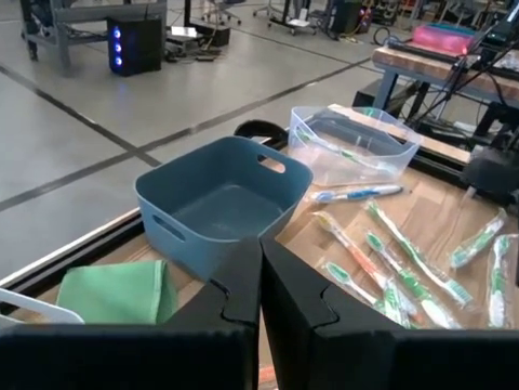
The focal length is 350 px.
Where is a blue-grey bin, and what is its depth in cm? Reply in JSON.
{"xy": [217, 199], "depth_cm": 50.8}
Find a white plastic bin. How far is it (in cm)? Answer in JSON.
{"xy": [355, 140], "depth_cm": 71.3}
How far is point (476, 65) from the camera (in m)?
1.407
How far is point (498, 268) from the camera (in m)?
0.454
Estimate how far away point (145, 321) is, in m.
0.319
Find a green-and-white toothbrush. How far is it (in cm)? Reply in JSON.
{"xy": [457, 293], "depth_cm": 40.7}
